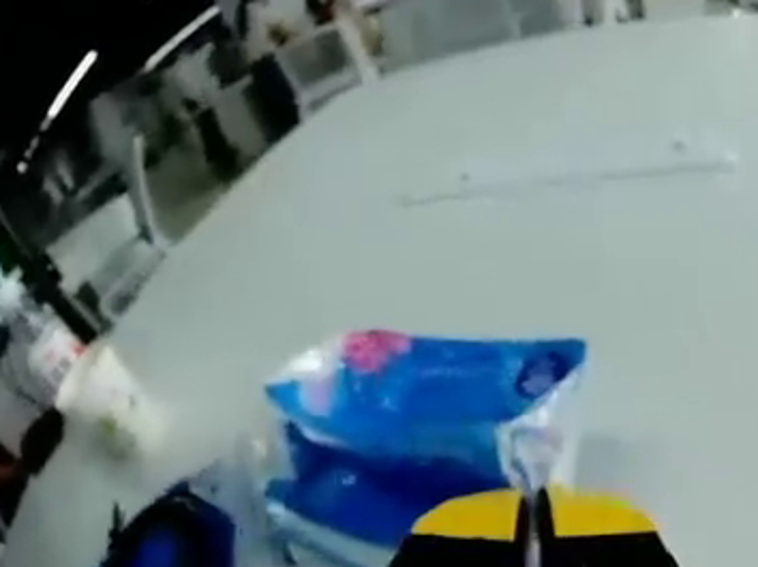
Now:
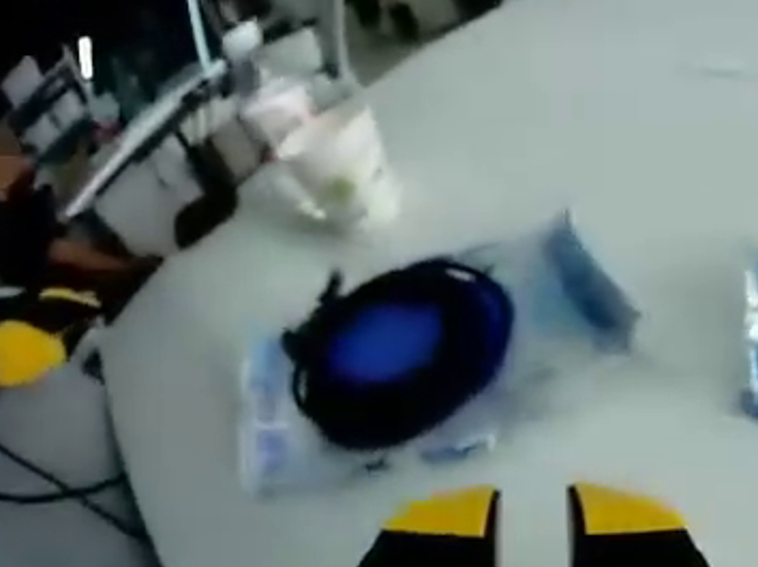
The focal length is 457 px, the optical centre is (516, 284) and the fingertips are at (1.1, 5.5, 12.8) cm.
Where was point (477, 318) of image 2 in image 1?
[208, 541]
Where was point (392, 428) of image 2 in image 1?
out of view
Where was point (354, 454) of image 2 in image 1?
out of view
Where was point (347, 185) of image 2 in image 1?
[111, 421]
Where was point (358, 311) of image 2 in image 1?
[140, 542]
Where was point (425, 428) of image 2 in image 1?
out of view
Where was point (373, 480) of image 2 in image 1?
out of view
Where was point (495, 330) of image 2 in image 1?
[221, 552]
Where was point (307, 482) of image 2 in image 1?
out of view
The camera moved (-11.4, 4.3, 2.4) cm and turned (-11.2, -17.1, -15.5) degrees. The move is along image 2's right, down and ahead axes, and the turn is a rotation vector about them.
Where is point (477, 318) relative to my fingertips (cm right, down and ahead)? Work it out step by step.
Match in image 1: (208, 541)
Lens distortion: too large to triangulate
Depth ≈ 20.7 cm
Right of the camera = (x − centre x) × depth / focal length = (477 − 516) × 20.7 / 457 = -1.8 cm
Down from the camera = (y − centre y) × depth / focal length = (318 − 284) × 20.7 / 457 = 1.5 cm
Offset = (right, down, depth) − fingertips = (-1.8, 1.5, 20.7) − (1.1, 5.5, 12.8) = (-2.9, -4.0, 7.9) cm
Between the fingers? no
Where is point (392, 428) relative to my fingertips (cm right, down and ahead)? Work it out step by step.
Match in image 1: out of view, so can't triangulate
Depth ≈ 18.3 cm
Right of the camera ≈ -5.3 cm
Down from the camera ≈ 6.2 cm
Offset = (right, down, depth) − fingertips = (-5.3, 6.2, 18.3) − (1.1, 5.5, 12.8) = (-6.4, 0.7, 5.5) cm
Between the fingers? no
